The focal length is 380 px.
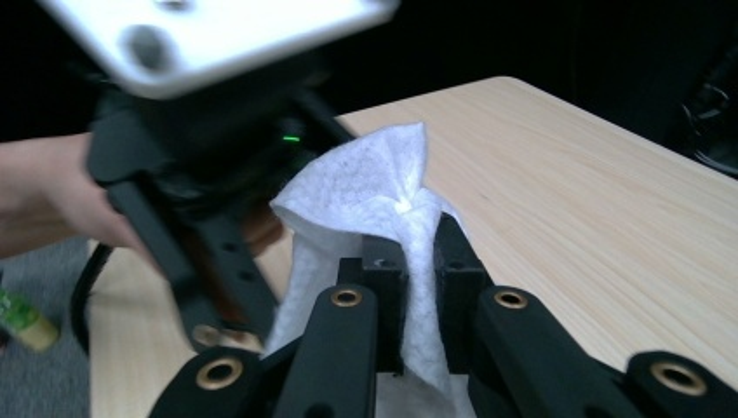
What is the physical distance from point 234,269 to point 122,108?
58 millimetres

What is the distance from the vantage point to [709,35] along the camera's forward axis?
120.3 centimetres

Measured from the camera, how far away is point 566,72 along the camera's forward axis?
132.3 centimetres

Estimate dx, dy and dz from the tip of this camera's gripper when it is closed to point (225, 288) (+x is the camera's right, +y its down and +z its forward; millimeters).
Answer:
(-52, 18, 3)

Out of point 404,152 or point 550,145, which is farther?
point 550,145

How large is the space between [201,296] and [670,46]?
5.365ft

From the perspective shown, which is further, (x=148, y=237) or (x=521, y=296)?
(x=148, y=237)

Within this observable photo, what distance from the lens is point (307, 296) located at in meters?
0.092

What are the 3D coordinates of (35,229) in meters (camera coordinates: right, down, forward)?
(-0.165, 0.010, 0.186)

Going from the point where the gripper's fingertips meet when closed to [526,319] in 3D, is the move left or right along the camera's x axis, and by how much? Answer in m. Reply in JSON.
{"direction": "right", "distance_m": 0.018}

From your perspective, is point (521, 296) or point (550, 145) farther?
point (550, 145)

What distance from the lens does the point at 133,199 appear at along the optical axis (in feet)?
0.349

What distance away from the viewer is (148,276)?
29.6cm

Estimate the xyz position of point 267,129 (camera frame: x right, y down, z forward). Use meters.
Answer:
(-0.033, -0.026, 0.124)

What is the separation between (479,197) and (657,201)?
0.577 ft

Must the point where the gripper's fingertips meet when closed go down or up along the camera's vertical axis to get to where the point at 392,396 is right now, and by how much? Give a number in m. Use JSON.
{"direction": "down", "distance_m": 0.036}

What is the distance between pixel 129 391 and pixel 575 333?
29.4 cm

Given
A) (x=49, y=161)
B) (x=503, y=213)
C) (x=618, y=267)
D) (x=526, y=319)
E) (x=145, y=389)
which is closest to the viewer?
(x=526, y=319)

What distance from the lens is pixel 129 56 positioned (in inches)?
2.52

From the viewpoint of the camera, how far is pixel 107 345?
252 millimetres

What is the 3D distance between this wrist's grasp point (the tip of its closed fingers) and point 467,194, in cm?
28.3

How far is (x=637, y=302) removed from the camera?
0.282m

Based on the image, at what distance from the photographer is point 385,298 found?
0.077 metres

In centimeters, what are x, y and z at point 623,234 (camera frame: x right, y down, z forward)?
(22.9, 2.3, 33.7)

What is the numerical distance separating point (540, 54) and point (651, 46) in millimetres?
362

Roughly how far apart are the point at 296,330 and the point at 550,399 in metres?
0.064

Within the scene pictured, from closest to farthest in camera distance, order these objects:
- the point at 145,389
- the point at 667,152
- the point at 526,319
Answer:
1. the point at 526,319
2. the point at 145,389
3. the point at 667,152
